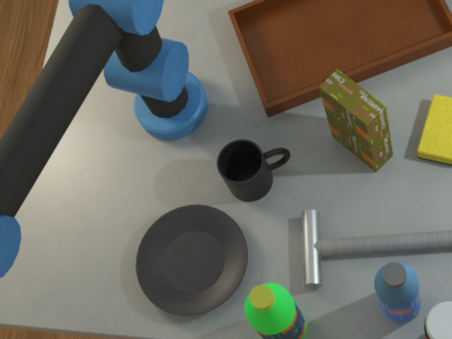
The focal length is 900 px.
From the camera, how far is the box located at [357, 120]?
120cm

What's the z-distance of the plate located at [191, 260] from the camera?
134cm

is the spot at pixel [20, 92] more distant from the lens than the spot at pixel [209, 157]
yes

